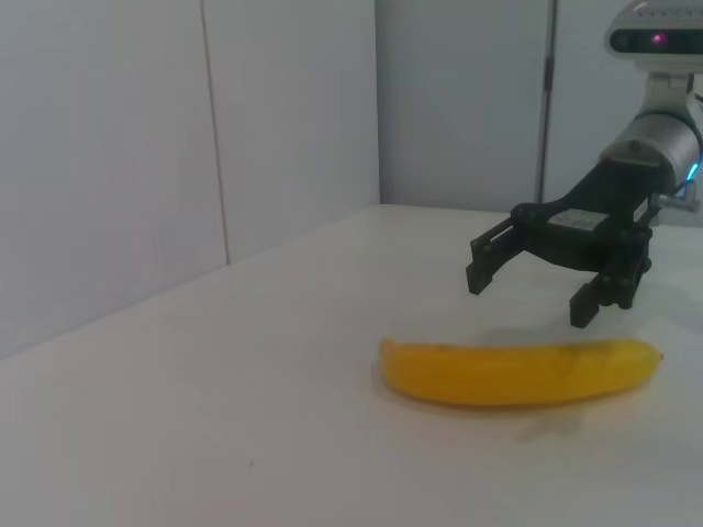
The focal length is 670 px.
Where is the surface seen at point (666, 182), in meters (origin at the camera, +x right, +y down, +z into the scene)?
(0.217, -0.057, 0.456)

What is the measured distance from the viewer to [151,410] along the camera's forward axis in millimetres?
433

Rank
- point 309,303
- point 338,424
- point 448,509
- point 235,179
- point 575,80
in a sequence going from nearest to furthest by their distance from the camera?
point 448,509
point 338,424
point 309,303
point 235,179
point 575,80

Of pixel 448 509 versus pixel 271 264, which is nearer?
pixel 448 509

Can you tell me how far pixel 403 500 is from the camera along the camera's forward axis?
1.107 feet

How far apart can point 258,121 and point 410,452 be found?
460 mm

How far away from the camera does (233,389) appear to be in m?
0.455

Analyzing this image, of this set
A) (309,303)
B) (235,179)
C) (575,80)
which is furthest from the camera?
(575,80)

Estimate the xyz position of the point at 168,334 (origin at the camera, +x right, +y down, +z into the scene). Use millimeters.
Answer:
(-145, 56, 553)

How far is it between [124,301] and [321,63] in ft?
1.266

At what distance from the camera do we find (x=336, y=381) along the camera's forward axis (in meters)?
0.460

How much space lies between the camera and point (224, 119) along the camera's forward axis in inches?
26.84

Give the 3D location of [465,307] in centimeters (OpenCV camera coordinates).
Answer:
(10.6, 3.6, 58.6)

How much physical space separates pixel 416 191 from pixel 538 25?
27.8 centimetres

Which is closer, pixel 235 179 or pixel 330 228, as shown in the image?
pixel 235 179

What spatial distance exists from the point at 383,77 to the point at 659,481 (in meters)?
0.726

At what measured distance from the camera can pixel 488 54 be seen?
2.894 ft

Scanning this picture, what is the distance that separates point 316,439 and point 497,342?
0.187 m

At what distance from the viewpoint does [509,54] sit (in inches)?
34.25

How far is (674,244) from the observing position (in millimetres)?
749

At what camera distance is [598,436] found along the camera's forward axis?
1.270ft

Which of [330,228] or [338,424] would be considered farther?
[330,228]

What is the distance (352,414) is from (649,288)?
0.346 meters
